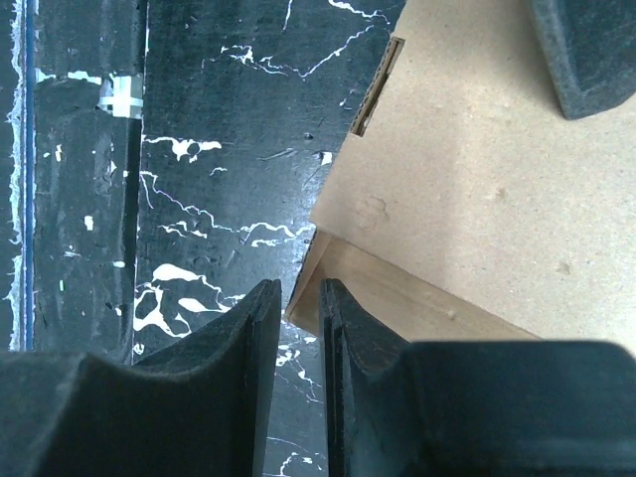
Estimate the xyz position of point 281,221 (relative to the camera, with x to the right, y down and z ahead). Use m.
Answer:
(-0.017, -0.010, 0.183)

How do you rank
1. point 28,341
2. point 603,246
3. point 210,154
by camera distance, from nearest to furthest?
point 603,246
point 210,154
point 28,341

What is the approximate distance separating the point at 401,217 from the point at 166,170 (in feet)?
0.429

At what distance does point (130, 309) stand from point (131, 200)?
0.059 meters

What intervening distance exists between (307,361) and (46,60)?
211 millimetres

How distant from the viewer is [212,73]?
184mm

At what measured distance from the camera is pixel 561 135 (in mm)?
105

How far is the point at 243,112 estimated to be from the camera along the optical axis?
0.182 meters

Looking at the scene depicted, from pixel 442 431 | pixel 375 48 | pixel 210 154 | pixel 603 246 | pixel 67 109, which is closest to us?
pixel 442 431

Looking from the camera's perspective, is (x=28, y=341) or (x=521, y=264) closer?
(x=521, y=264)

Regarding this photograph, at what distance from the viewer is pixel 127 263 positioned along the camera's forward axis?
20.9 centimetres

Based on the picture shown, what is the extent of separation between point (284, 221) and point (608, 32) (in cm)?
13.2

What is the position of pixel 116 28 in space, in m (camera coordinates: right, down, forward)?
(-0.103, -0.108, 0.196)

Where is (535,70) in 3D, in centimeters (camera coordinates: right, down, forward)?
(5.8, -4.6, 10.4)

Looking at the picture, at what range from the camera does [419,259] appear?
117 millimetres

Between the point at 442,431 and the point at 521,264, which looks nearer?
the point at 442,431

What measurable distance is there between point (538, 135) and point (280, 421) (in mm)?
167

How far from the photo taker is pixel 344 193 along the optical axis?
0.395 ft

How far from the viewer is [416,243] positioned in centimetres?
11.7

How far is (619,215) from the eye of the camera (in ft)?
0.340

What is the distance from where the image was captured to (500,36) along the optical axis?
105 mm

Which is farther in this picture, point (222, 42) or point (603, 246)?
point (222, 42)
